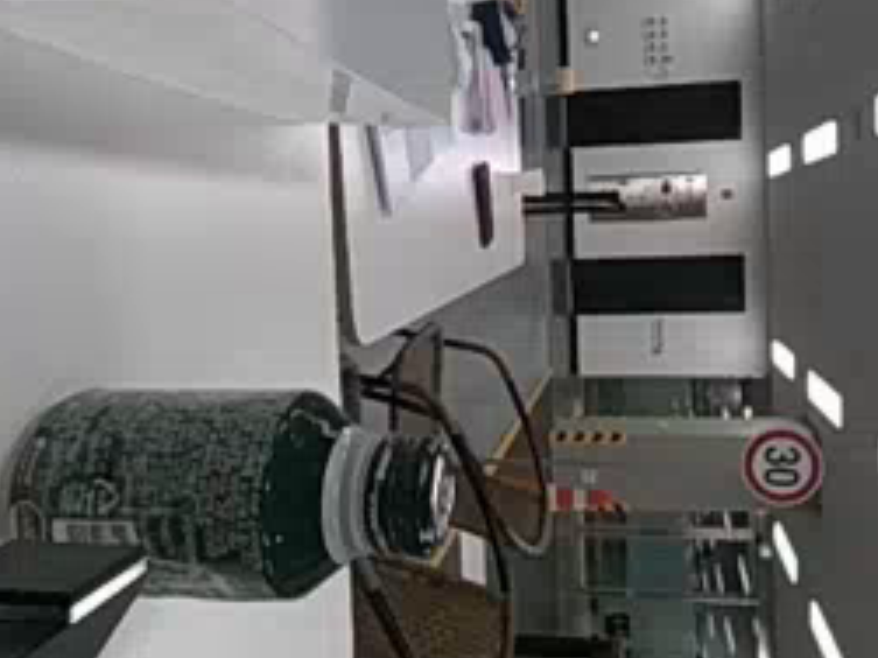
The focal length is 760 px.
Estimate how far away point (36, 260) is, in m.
0.25
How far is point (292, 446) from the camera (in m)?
0.23
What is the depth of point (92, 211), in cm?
28.0
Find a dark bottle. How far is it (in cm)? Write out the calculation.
Pixel: (236, 481)
Endpoints: (232, 393), (232, 600)
Size in pixels = 600 − 393 = 207 px
Actual size ≈ 6.3 cm
Distance = focal length × actual size / size in pixels = 760 × 6.3 / 207 = 23.1 cm
